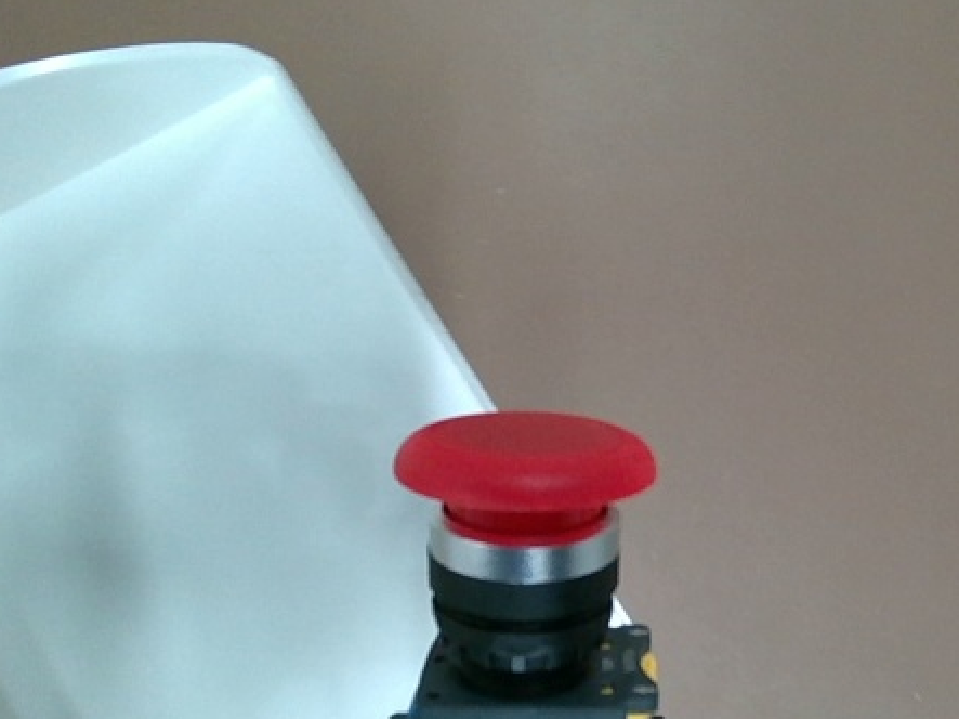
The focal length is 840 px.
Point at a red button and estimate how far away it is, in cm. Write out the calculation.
Position in the image: (522, 479)
Opposite edges: (399, 478), (654, 478)
Apparent size = 654 - 399 = 255 px
Actual size ≈ 3.9 cm
Distance = focal length × actual size / apparent size = 840 × 3.9 / 255 = 12.8 cm
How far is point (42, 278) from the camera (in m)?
0.29
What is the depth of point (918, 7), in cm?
50.2
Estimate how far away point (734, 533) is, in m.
0.46
